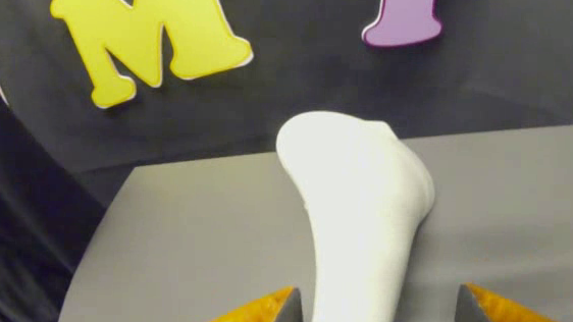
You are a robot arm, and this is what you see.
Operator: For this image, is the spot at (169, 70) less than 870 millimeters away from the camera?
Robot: Yep.
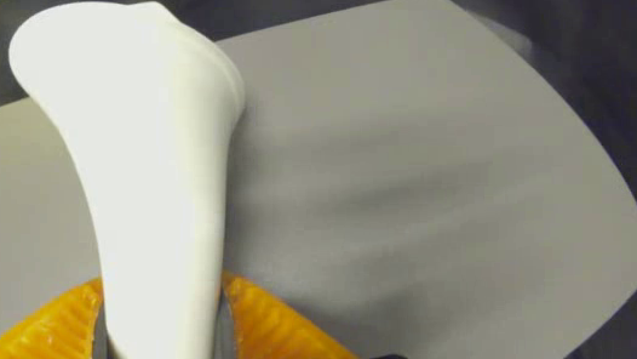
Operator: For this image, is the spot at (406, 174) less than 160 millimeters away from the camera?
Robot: Nope.
